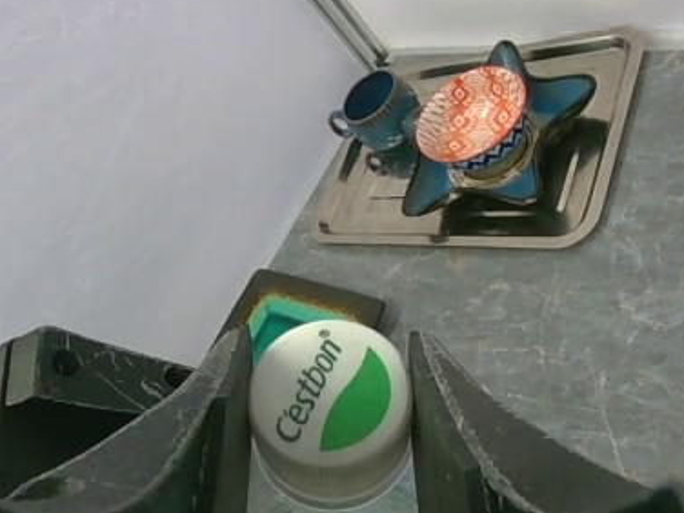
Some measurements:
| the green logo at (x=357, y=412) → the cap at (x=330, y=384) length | 0.7 cm |
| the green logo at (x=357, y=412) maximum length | 1.8 cm |
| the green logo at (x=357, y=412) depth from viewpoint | 12.7 cm |
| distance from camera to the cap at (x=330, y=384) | 12.9 cm |
